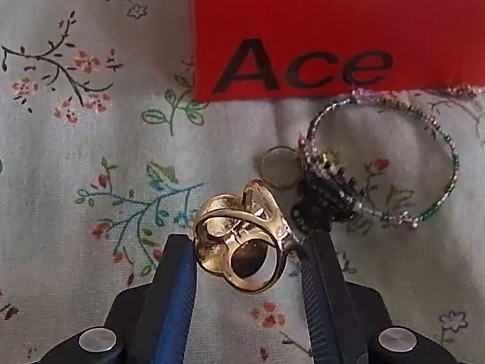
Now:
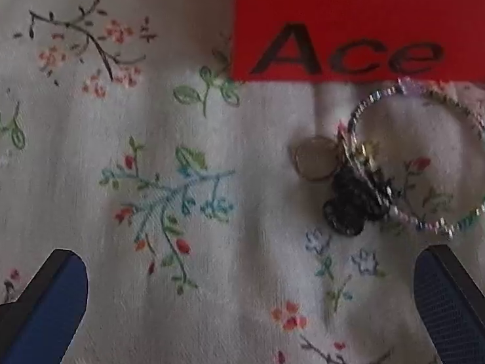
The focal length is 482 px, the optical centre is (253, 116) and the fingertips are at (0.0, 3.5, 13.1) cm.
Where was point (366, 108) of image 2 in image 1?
[323, 118]
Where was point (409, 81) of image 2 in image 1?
[362, 92]
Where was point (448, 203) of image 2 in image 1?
[410, 198]
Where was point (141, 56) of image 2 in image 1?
[108, 83]
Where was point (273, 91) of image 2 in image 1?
[235, 109]
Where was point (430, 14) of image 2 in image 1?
[378, 22]
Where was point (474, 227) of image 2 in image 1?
[437, 218]
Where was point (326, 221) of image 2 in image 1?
[294, 224]
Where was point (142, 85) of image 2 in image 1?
[111, 110]
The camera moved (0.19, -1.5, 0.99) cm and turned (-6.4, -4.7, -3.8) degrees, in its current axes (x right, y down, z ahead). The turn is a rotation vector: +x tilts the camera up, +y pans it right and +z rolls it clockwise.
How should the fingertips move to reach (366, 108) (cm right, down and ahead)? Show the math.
In image 1: (323, 118)
Lens distortion: small
Without the rotation = (323, 118) rotated by (6.4, 4.7, 3.8) degrees = (366, 70)
Disparity in y = 70 - 108 = -38 px
Pixels from centre = 70 - 116 = -46 px
Depth = (focal length × move down - pixels from centre × move ahead) / disparity = (482 × (-1.5) - (-46) × 0.99) / (-38) = (-723 - (-45.54)) / (-38) = -677.46 / (-38) = 17.8 cm
Right of the camera = (x - centre x) × depth / focal length = (366 - 253) × 17.8 / 482 = 4.2 cm
Down from the camera = (y - centre y) × depth / focal length = (108 - 116) × 17.8 / 482 = -0.3 cm
From the fingertips = (right, down, depth) - fingertips = (4.2, -0.3, 17.8) - (0.0, 3.5, 13.1) = (4.2, -3.8, 4.7) cm
Between the fingers? no
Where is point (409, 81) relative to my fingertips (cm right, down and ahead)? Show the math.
In image 1: (362, 92)
Lens distortion: small
Without the rotation = (362, 92) rotated by (6.4, 4.7, 3.8) degrees = (409, 45)
Disparity in y = 45 - 81 = -36 px
Pixels from centre = 45 - 116 = -71 px
Depth = (focal length × move down - pixels from centre × move ahead) / disparity = (482 × (-1.5) - (-71) × 0.99) / (-36) = (-723 - (-70.29)) / (-36) = -652.71 / (-36) = 18.1 cm
Right of the camera ≈ 6.1 cm
Down from the camera ≈ -1.4 cm
From the fingertips = (right, down, depth) - fingertips = (6.1, -1.4, 18.1) - (0.0, 3.5, 13.1) = (6.1, -4.9, 5.0) cm
Between the fingers? no
